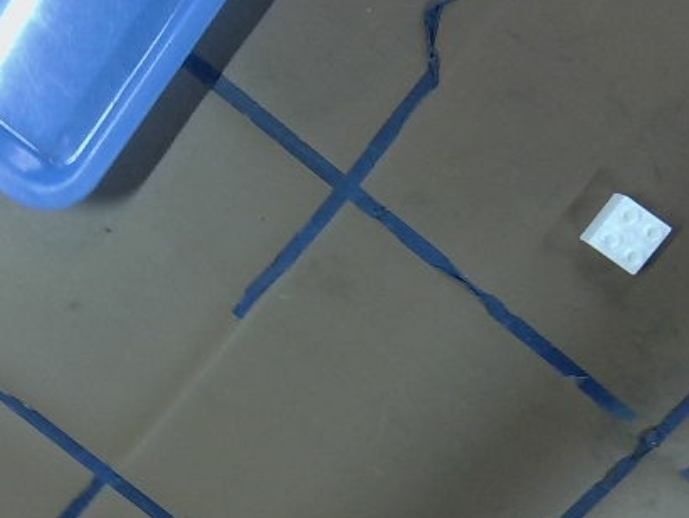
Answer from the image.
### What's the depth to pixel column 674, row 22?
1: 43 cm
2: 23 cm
1: 43 cm

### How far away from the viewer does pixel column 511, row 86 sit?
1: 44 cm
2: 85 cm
1: 44 cm

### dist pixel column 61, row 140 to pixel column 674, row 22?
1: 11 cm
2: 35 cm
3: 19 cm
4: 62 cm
2: 35 cm

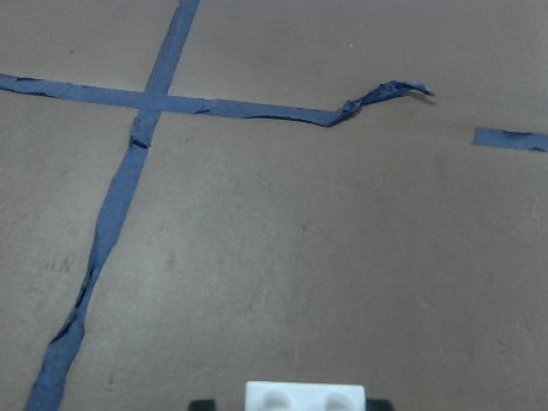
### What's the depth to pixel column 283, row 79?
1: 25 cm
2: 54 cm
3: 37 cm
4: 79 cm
1: 25 cm

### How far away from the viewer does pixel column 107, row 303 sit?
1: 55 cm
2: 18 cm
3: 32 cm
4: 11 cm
2: 18 cm

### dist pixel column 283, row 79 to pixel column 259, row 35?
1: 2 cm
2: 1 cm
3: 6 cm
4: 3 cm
4: 3 cm

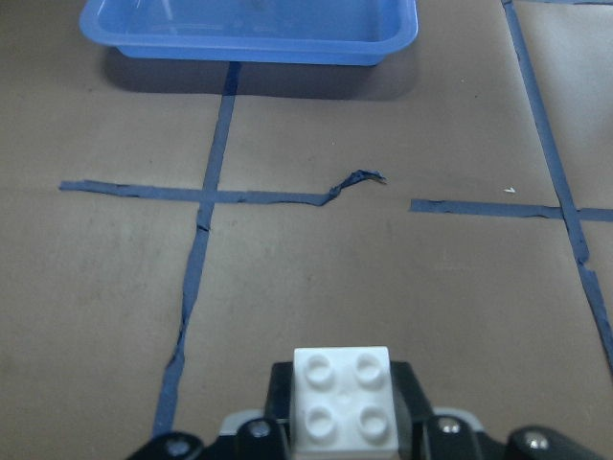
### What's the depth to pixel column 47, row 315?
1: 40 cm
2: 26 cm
2: 26 cm

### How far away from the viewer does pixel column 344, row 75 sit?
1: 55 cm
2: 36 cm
2: 36 cm

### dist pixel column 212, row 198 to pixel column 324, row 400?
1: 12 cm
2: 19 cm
2: 19 cm

